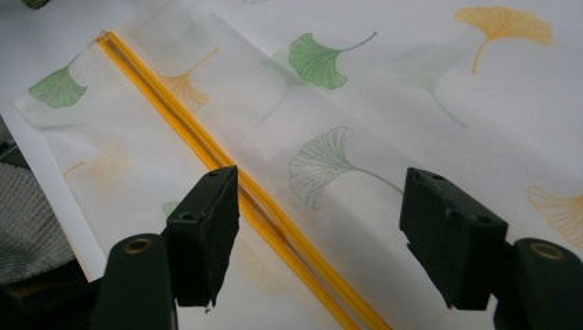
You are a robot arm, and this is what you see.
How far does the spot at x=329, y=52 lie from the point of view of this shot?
0.194m
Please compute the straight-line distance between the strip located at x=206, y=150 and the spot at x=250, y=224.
0.055m
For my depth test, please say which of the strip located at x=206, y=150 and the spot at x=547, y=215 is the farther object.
The strip located at x=206, y=150
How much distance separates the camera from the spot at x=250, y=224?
0.159m
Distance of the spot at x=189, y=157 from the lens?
0.182m
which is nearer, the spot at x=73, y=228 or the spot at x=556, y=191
The spot at x=556, y=191
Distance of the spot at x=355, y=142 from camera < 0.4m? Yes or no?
Yes
